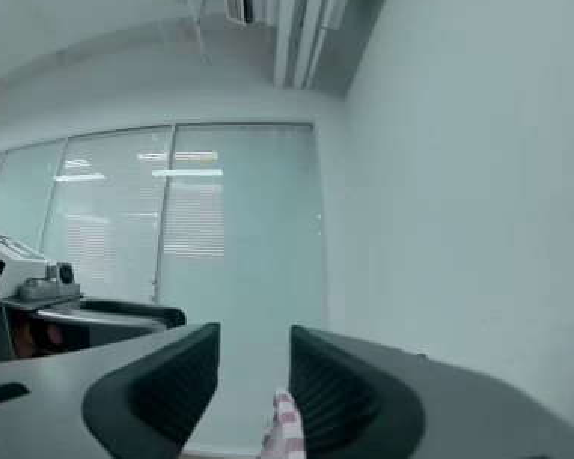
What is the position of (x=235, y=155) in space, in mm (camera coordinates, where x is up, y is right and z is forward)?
(520, -351, 1512)

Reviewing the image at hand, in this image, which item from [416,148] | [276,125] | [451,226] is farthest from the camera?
[276,125]

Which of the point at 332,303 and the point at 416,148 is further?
the point at 332,303

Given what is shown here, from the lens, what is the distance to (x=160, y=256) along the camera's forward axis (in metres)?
1.32

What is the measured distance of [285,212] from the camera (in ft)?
4.83

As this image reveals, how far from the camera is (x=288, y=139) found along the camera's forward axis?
1.58 metres

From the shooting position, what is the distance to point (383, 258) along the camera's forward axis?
1.25 meters

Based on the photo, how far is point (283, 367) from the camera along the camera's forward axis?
1.28m

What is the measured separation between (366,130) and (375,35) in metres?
0.60

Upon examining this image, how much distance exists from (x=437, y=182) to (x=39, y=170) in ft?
9.38

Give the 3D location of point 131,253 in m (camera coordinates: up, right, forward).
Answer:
(-0.173, -1.023, 1.293)

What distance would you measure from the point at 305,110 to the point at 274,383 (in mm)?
1892

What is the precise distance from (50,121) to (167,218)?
5.930 feet

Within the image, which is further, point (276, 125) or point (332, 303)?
point (276, 125)

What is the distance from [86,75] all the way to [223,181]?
204.2 cm

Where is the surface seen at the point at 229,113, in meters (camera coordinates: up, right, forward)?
(0.877, -0.412, 1.548)

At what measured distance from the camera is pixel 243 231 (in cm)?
141.8

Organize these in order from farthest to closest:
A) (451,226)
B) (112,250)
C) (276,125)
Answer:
1. (276,125)
2. (112,250)
3. (451,226)

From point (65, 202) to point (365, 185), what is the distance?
225.8 cm

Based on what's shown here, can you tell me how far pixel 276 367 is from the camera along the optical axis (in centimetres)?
127.6

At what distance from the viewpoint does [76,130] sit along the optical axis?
138.4 centimetres

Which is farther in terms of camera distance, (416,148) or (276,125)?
(276,125)

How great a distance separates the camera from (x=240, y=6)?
42.00 inches
